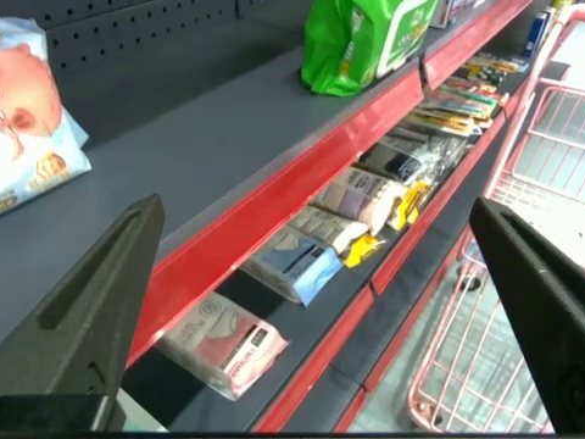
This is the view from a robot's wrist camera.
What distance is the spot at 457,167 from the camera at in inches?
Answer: Around 41.3 inches
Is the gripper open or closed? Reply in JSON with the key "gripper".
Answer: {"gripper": "open"}
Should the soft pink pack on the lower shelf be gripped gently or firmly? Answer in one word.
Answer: Gently
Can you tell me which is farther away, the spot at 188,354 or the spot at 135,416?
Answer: The spot at 188,354
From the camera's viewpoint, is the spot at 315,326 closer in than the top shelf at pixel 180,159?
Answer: No
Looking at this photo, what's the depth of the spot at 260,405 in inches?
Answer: Around 23.9 inches
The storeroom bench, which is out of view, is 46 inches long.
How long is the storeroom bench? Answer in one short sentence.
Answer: The storeroom bench is 46 inches long.
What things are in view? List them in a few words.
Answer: Shelves, soft packs, a shopping cart, gripper fingers
